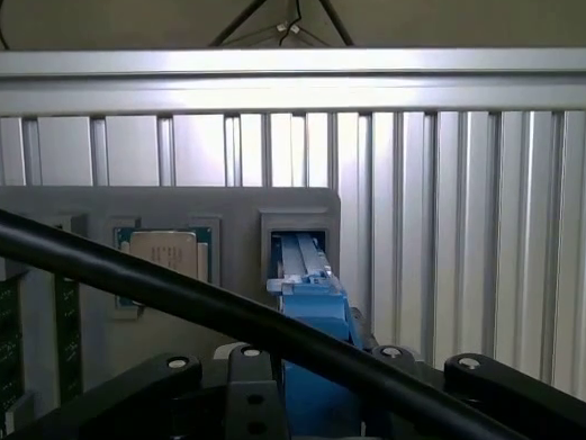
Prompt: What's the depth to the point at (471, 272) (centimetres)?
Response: Depth: 28.3 centimetres.

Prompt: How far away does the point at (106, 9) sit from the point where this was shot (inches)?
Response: It's 39.7 inches away.

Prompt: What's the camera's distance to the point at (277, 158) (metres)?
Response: About 0.264 metres.

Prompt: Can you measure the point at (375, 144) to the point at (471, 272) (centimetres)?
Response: About 10.2 centimetres apart.

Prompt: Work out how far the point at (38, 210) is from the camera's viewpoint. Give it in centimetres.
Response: About 24.7 centimetres from the camera.

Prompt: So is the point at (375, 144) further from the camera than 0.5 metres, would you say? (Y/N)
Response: N.

